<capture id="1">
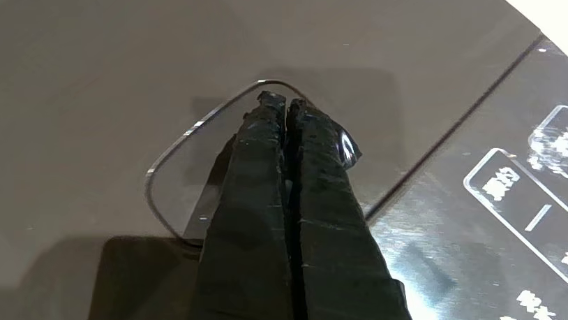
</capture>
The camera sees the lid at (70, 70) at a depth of 148 millimetres.
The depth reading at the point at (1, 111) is 141 millimetres.
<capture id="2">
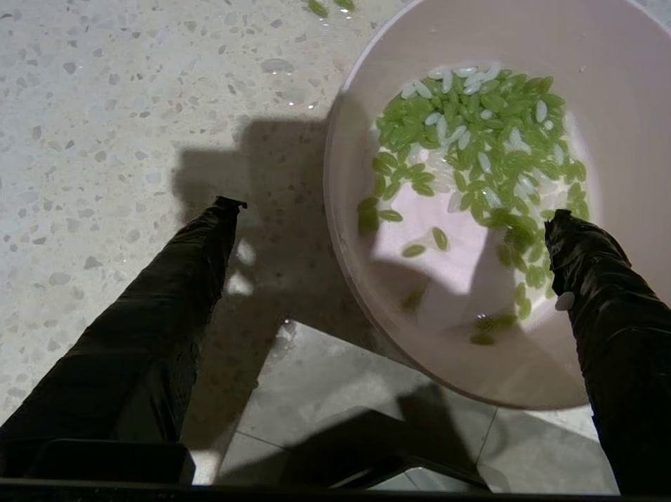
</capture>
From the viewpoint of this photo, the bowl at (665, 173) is 143 millimetres away.
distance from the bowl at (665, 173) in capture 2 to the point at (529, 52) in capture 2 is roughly 58 millimetres
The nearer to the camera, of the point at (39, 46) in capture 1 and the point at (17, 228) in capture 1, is the point at (17, 228) in capture 1.
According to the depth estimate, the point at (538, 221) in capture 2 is 164 millimetres from the camera.
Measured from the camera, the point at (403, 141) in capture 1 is 146 millimetres away.
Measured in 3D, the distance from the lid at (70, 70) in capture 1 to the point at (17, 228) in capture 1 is 55 millimetres.
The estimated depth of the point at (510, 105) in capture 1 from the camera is 153 millimetres.
